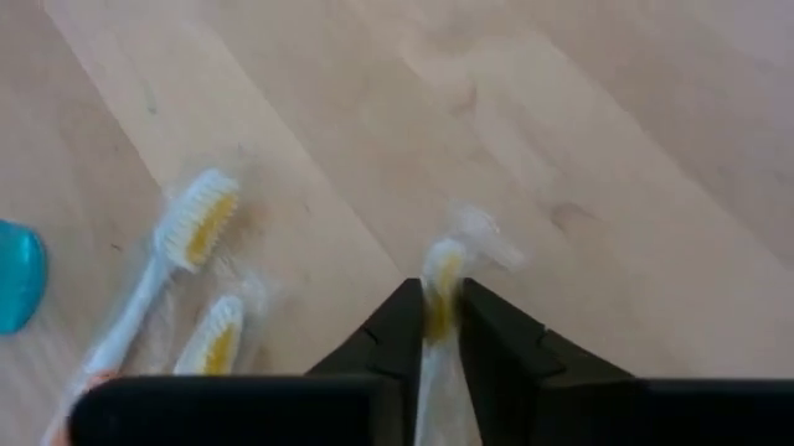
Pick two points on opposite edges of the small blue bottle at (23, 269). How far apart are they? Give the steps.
Physical span: about 3.1 cm
Edge pixels: (23, 227), (23, 326)
Span in the image = 326 - 227 = 99 px
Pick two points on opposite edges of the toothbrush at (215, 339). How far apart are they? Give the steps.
Physical span: about 1.3 cm
Edge pixels: (196, 330), (237, 351)
Span in the image = sqrt((237 - 196)^2 + (351 - 330)^2) = 46 px
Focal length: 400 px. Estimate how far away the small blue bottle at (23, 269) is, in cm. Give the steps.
Distance from the camera = focal length * physical span / span in the image = 400 * 3.1 / 99 = 12.5 cm
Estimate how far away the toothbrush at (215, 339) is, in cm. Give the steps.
Distance from the camera = focal length * physical span / span in the image = 400 * 1.3 / 46 = 11.3 cm
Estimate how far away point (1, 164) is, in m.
0.14
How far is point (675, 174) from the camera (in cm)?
12.9
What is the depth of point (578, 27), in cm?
14.4
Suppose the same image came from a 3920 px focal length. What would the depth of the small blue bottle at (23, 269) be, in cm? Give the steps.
Distance from the camera = focal length * physical span / span in the image = 3920 * 3.1 / 99 = 122.7 cm
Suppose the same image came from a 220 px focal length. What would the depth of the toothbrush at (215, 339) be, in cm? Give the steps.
Distance from the camera = focal length * physical span / span in the image = 220 * 1.3 / 46 = 6.2 cm
